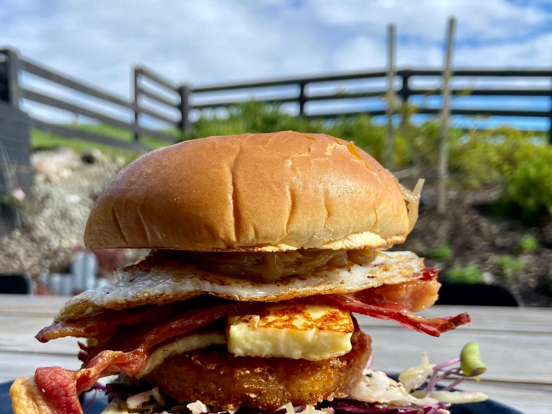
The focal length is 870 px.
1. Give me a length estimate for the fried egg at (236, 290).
121 mm, roughly.
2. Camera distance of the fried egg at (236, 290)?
Estimated at 282 mm.
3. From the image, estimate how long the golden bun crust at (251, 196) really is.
around 100 mm
